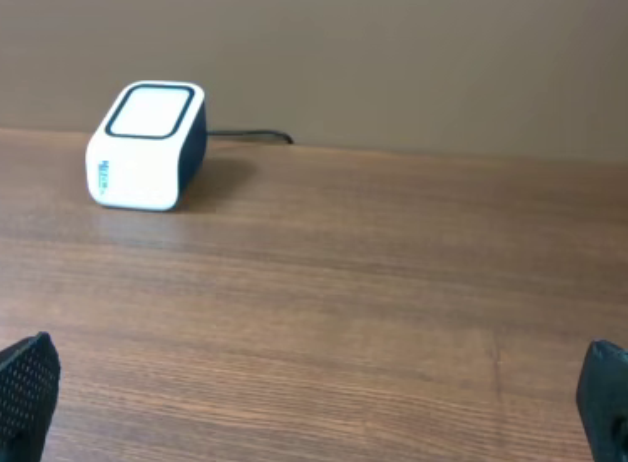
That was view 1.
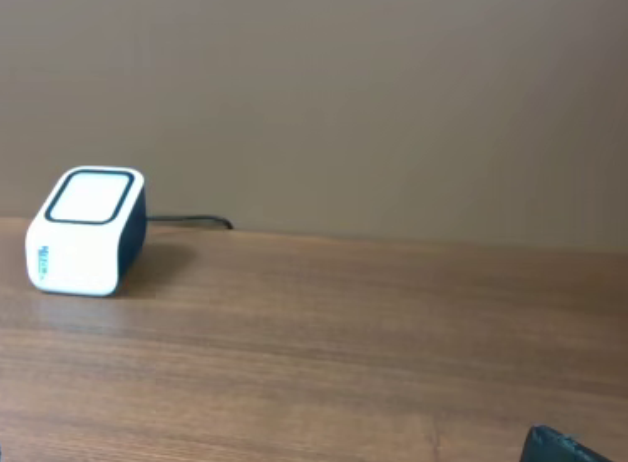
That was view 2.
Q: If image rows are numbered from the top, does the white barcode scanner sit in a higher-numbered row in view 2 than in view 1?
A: Yes.
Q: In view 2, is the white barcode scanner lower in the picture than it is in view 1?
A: Yes.
